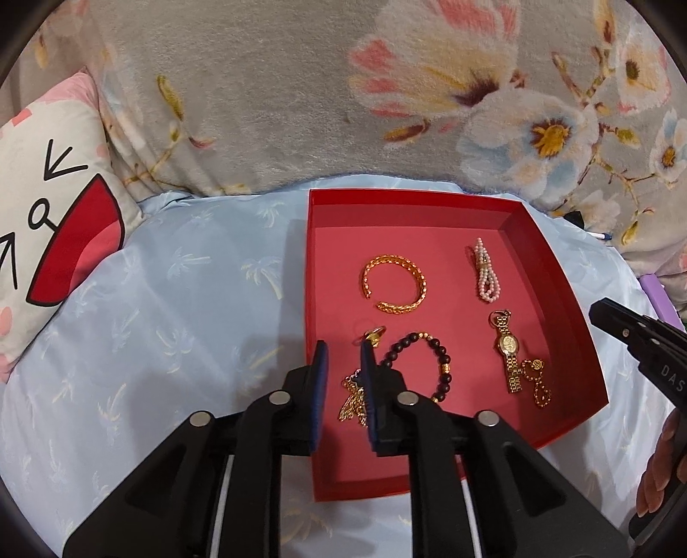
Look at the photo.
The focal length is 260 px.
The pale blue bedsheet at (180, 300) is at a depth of 21.2 centimeters.
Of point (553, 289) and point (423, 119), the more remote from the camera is point (423, 119).
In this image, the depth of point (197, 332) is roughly 19.8 centimeters.
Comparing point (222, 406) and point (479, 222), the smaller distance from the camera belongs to point (222, 406).
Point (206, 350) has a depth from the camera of 19.0 centimeters.
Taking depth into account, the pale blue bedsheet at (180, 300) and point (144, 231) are 13.4 centimeters apart.
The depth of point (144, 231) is 25.8 centimeters.
